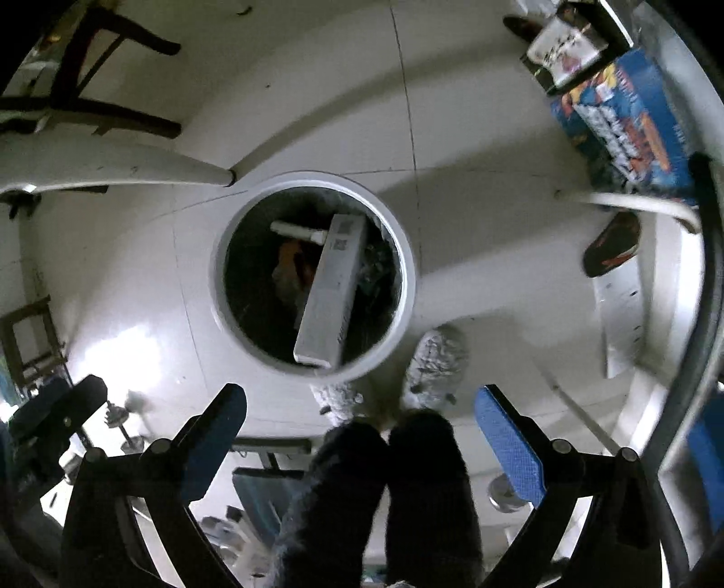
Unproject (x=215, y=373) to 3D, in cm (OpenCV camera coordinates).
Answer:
(-40.6, 18.8, 68.8)

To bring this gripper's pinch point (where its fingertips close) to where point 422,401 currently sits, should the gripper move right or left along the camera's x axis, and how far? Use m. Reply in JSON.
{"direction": "right", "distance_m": 0.122}

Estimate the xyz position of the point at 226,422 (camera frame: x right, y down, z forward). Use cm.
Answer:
(-4.8, 4.2, 8.6)

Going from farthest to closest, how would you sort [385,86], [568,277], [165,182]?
[568,277] > [385,86] > [165,182]

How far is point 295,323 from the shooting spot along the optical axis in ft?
1.367

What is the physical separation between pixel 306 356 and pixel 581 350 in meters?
0.671

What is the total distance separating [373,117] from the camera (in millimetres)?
470

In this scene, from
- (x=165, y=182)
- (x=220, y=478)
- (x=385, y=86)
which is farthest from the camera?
(x=220, y=478)

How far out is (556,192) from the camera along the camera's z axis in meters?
0.458

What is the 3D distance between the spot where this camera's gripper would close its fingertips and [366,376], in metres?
0.480

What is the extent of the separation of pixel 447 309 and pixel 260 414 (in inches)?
22.22

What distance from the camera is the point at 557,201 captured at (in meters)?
0.464

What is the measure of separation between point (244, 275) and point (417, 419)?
417mm

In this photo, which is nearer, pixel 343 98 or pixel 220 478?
pixel 343 98

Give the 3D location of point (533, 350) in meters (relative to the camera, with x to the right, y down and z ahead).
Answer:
(0.409, 0.105, 0.562)

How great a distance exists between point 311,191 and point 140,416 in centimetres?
117.7

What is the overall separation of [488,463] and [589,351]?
0.431m

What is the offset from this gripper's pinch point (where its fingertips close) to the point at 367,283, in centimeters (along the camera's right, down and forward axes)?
(0.8, -6.9, 27.3)

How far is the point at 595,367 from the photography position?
0.550 metres

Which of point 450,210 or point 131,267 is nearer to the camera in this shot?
point 450,210

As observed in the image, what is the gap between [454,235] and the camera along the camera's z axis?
519mm

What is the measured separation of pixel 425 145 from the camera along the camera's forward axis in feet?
1.561

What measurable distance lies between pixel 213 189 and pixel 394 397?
2.117 ft

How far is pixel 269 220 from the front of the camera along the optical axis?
350 millimetres

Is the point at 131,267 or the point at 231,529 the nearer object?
the point at 131,267

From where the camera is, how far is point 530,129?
42.8 cm

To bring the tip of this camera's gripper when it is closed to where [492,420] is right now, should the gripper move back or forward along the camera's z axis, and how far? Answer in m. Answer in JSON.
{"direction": "back", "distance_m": 0.039}
